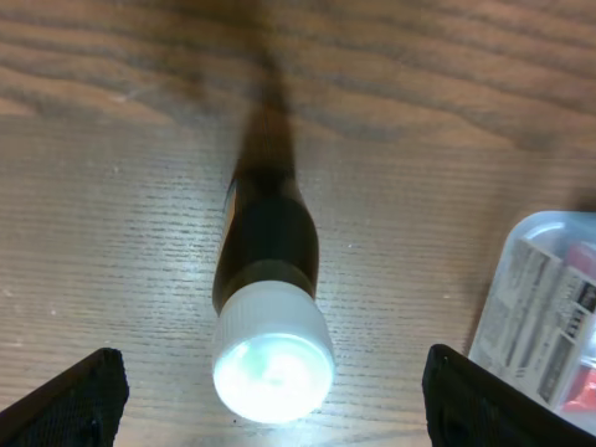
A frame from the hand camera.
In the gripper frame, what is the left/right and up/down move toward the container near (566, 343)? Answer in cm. right 12.6 cm and down 4.4 cm
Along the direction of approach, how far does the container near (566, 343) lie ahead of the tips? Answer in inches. 2.2 in
